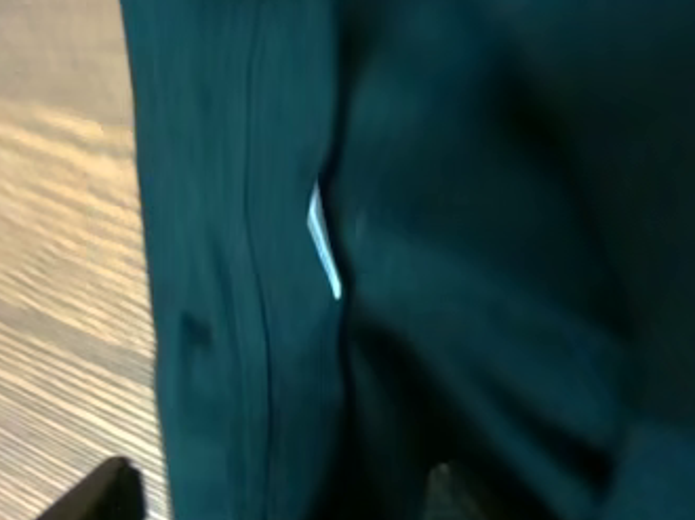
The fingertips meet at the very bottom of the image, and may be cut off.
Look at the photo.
To point the jaws dead-on at the black garment near (599, 72), how much should they move horizontally and vertically in the gripper's frame?
Right 79 mm; up 40 mm
